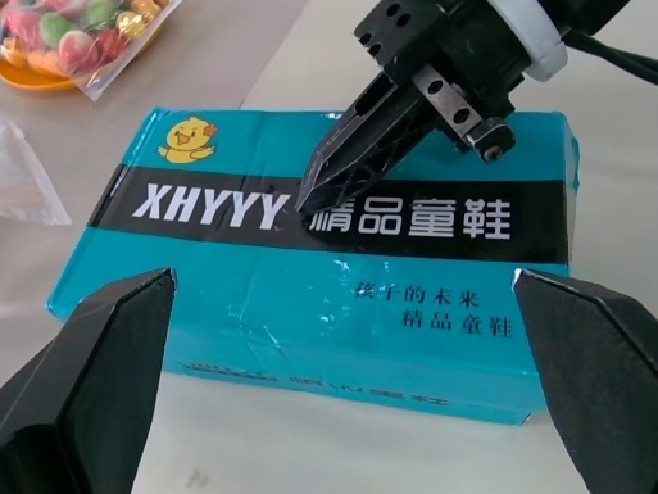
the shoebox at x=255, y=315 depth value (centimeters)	20.7
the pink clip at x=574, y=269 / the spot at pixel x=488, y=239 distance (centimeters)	Not found
